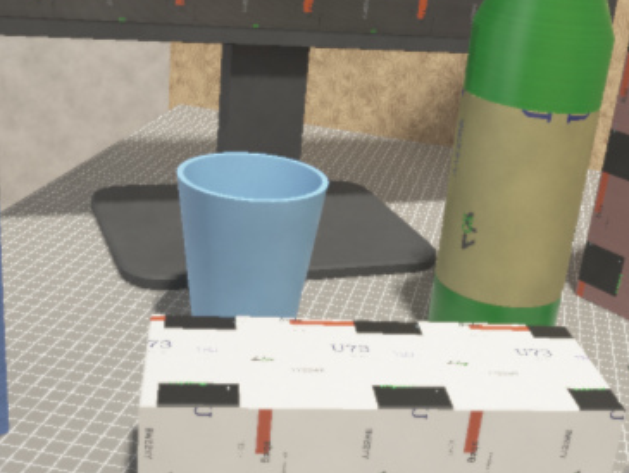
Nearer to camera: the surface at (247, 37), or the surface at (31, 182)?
the surface at (247, 37)

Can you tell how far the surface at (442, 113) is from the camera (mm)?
about 949 mm

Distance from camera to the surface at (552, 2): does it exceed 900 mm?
no

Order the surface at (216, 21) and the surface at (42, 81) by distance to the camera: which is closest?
the surface at (216, 21)

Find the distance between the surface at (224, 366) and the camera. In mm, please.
about 378 mm

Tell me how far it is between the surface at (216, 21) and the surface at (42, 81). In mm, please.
about 2216 mm

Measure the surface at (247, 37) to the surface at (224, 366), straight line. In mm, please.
about 312 mm

